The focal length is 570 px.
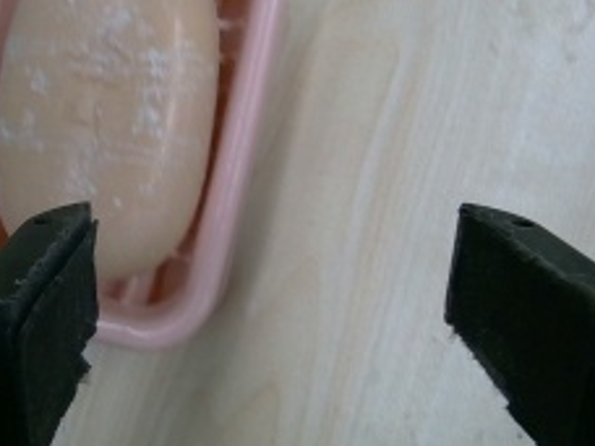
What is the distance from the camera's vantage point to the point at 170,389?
18.0 centimetres

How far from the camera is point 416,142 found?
183 millimetres

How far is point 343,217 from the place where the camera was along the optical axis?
18.2 cm

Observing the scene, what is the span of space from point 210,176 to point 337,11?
0.236 ft

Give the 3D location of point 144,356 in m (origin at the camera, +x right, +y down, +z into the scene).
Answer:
(-0.049, 0.043, 0.179)

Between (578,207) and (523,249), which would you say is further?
(578,207)

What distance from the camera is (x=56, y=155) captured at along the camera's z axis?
0.135 m

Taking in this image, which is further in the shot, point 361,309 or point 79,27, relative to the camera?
point 361,309

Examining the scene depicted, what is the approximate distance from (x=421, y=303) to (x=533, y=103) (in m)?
0.072

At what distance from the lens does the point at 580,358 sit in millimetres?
74

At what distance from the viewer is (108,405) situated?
178 mm

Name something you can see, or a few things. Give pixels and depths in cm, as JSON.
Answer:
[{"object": "pink soap dish", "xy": [254, 76], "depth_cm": 15.0}]

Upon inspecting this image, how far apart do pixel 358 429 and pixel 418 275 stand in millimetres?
52

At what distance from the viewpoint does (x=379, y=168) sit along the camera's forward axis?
183mm

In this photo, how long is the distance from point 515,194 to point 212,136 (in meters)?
0.098

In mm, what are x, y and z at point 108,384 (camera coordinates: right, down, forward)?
(-61, 52, 178)

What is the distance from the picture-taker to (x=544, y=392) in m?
0.080

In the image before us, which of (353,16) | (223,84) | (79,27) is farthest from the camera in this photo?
(353,16)
